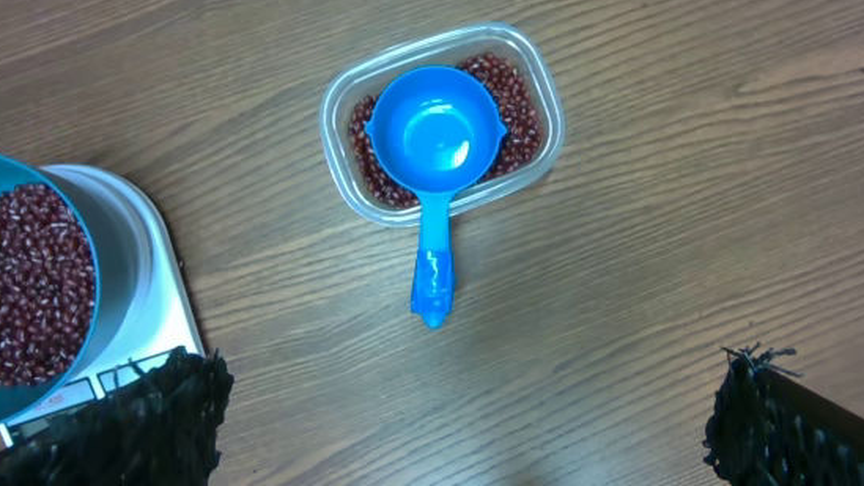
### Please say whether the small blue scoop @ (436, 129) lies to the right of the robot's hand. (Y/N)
N

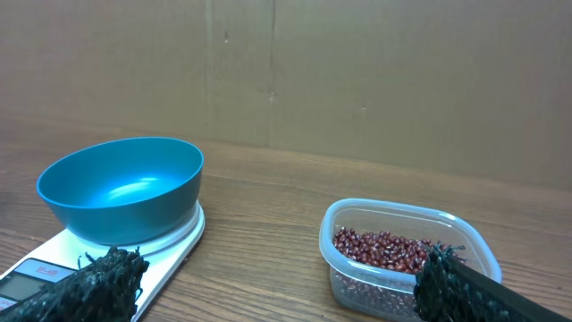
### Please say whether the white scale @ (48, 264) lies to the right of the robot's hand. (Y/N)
N

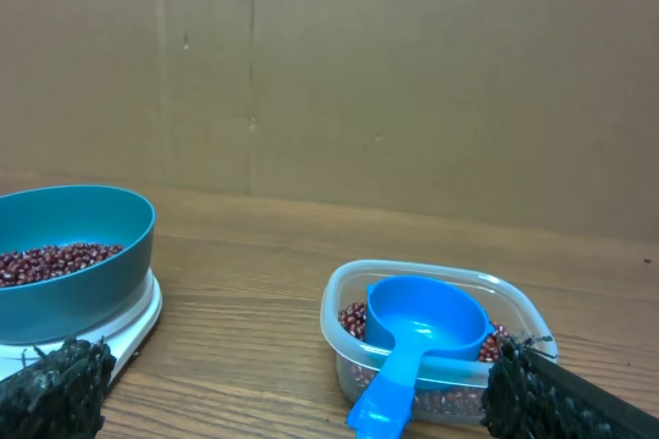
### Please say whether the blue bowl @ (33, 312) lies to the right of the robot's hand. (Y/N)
N

